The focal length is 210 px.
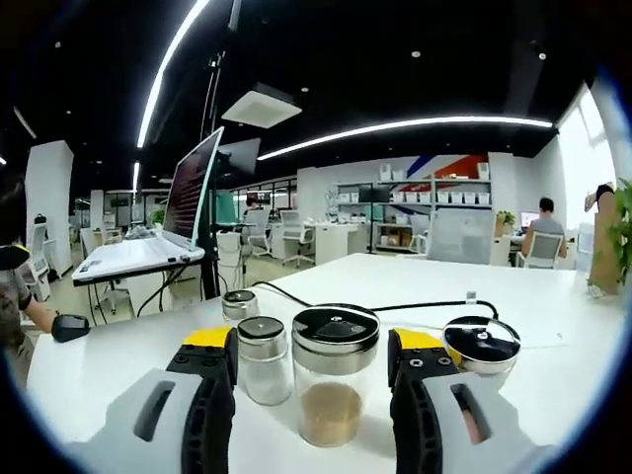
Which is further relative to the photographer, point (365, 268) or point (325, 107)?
point (325, 107)

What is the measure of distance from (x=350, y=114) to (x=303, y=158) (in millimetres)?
2492

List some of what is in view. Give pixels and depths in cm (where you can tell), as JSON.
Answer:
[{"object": "big jar", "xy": [335, 375], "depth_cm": 9.6}, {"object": "white table", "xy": [553, 296]}, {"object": "black cable", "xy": [395, 307]}, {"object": "small jar", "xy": [264, 359], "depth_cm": 14.9}]

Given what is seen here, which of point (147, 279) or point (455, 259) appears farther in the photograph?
point (147, 279)

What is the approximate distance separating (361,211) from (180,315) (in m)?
4.88

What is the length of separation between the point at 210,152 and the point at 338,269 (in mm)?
550

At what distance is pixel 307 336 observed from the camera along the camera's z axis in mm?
102

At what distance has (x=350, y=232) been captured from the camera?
3803 millimetres

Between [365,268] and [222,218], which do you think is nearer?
[365,268]

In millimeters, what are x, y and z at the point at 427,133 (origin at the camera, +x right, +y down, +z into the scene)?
(2533, -2309, 3781)

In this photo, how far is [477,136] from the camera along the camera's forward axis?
10.517 feet

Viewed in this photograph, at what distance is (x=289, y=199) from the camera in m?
5.57

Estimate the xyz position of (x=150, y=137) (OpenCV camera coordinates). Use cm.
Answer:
(-327.9, -197.2, 283.9)

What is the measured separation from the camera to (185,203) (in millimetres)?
385

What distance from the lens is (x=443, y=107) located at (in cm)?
253.1

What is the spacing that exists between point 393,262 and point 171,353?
814 mm

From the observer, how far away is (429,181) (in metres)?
4.25

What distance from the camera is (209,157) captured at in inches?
13.20
